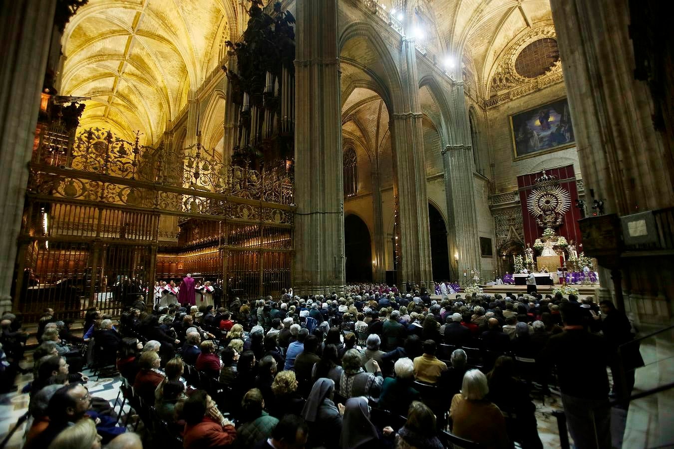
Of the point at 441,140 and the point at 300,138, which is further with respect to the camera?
the point at 441,140

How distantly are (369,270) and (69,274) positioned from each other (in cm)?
1812

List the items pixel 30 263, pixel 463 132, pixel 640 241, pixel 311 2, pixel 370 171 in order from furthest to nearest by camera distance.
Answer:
1. pixel 370 171
2. pixel 463 132
3. pixel 311 2
4. pixel 30 263
5. pixel 640 241

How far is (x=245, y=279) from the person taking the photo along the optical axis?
31.5 ft

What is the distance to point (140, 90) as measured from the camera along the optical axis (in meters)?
25.4

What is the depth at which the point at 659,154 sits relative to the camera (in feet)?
16.1

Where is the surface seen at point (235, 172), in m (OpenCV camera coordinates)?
(-3.11, -1.59, 9.75)

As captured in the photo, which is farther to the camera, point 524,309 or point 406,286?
point 406,286

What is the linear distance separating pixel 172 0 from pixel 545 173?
971 inches

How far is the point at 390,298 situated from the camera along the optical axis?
813 cm

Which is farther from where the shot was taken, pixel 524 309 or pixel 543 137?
pixel 543 137

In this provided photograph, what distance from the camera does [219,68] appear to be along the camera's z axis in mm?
19562

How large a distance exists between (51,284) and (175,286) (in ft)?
21.9

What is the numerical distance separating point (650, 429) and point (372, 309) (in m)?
3.59

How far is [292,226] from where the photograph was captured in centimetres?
1031

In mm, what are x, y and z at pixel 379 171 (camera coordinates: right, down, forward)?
(3188, -3971, 23703)

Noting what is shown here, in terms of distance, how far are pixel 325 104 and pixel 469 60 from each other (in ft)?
56.3

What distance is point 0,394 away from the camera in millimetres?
3727

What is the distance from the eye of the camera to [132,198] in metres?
7.72

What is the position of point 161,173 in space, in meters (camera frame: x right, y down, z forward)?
(-4.79, -1.39, 8.63)

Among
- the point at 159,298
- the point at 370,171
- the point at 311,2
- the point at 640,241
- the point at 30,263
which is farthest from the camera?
the point at 370,171

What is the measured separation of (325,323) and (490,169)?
21.5m

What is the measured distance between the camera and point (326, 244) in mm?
10109
